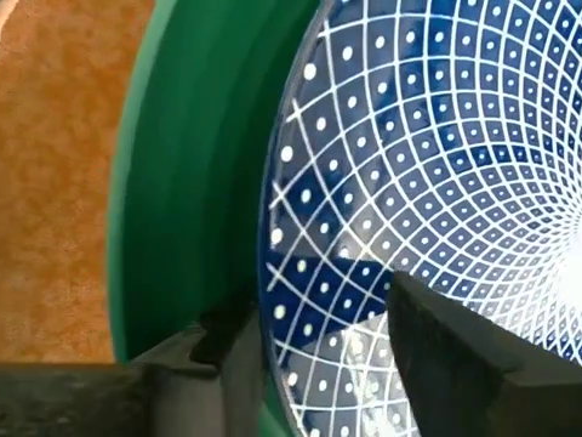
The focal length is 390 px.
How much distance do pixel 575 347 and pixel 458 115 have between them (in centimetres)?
10.9

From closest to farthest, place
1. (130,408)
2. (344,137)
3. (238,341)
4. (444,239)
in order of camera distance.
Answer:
(130,408), (238,341), (344,137), (444,239)

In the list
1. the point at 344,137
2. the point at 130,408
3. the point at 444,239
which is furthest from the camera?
the point at 444,239

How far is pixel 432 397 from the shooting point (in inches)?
2.95

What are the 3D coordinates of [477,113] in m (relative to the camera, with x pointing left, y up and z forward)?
(-0.056, 0.031, 0.118)

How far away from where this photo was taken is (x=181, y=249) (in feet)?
0.26

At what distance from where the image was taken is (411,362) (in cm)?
8.5

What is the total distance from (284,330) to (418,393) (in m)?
0.03

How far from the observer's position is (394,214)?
0.361ft

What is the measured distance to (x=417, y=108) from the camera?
10.6 centimetres

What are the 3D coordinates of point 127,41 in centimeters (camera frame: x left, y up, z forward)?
(4.4, 4.7, 10.4)

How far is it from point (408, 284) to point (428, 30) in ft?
0.21

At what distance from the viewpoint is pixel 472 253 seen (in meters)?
0.13

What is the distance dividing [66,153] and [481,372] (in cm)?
10.7

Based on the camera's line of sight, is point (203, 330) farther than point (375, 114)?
No

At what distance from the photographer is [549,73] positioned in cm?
12.8

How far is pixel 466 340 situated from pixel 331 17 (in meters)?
0.07

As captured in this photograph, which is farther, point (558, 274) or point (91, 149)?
point (558, 274)

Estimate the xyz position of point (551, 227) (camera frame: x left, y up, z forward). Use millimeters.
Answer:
(-92, -3, 141)

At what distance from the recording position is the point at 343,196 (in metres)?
0.10

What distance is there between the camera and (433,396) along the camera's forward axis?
0.07 m

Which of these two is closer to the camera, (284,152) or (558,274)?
(284,152)

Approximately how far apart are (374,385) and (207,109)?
8.9 cm
